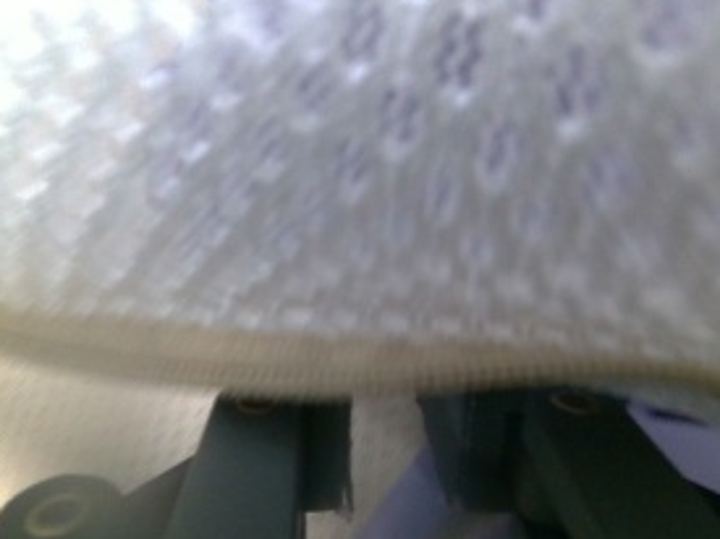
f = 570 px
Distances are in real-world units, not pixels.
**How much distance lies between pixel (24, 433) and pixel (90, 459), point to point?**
1.5 cm

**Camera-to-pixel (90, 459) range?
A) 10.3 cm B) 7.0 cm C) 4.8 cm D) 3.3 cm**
A) 10.3 cm

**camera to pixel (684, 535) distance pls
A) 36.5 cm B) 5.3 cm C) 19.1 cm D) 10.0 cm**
B) 5.3 cm

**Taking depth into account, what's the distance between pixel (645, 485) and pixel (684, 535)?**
0.7 cm

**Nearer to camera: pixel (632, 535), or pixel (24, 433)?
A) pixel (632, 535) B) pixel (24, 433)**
A) pixel (632, 535)

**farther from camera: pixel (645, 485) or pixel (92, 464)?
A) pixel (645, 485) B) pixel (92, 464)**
B) pixel (92, 464)

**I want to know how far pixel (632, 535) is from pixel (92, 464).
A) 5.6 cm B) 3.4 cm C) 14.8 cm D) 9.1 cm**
D) 9.1 cm

